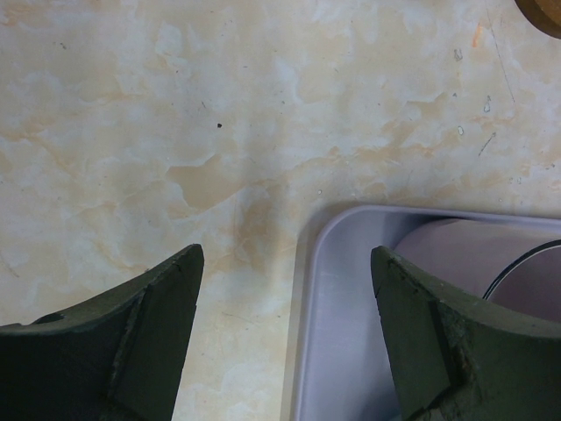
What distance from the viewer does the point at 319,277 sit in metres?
0.213

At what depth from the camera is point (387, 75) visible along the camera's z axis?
0.208 metres

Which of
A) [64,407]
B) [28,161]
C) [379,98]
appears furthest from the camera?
[379,98]

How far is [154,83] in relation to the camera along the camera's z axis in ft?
0.610

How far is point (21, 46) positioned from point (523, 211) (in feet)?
1.047

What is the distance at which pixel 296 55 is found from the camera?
0.648 feet

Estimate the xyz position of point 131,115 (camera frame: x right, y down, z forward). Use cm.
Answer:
(-8.4, -5.2, 18.6)

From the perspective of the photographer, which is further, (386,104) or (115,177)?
(386,104)

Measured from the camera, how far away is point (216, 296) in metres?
0.206

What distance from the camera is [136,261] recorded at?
0.195 meters

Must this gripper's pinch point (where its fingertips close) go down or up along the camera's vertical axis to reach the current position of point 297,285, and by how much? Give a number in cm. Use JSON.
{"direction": "down", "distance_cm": 2.7}

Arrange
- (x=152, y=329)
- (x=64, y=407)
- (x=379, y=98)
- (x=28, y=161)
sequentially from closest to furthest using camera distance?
(x=64, y=407) → (x=152, y=329) → (x=28, y=161) → (x=379, y=98)

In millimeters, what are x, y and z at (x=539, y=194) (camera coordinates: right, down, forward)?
(178, -12, 237)

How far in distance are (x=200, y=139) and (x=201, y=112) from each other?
0.015m

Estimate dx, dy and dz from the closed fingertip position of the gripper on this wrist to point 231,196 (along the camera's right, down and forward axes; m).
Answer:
(-0.032, -0.028, 0.051)

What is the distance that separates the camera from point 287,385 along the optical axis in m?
0.221

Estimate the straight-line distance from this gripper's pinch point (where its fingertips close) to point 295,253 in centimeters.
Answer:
6.3

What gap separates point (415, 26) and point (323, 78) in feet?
0.219

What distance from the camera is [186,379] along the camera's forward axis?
8.22 inches

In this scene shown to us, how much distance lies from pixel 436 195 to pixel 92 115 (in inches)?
8.32

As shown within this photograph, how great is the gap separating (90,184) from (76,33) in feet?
0.257

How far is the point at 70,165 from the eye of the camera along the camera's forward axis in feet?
0.601

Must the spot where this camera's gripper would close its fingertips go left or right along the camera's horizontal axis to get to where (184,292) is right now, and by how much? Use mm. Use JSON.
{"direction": "left", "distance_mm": 38}

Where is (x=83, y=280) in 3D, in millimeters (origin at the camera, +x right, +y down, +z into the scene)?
(-113, 39, 191)

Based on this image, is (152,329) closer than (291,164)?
Yes

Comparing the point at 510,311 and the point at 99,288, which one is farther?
the point at 99,288

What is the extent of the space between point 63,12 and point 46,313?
16.1cm
